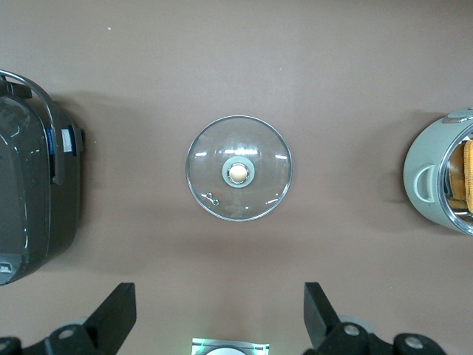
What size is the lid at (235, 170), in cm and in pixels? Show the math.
Physical size ≈ 24.0 cm
Opposite edges: (201, 205), (276, 131)
Size in pixels = √((276 - 201)² + (205 - 131)²) = 105 px
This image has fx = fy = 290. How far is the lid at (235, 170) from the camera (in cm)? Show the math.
Depth = focal length · physical size / size in pixels = 290 · 24.0 / 105 = 66.3 cm
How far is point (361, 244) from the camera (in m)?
0.674
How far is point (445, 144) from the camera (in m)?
0.523
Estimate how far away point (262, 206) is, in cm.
66.3
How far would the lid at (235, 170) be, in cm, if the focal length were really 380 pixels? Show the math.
Depth = focal length · physical size / size in pixels = 380 · 24.0 / 105 = 86.9 cm
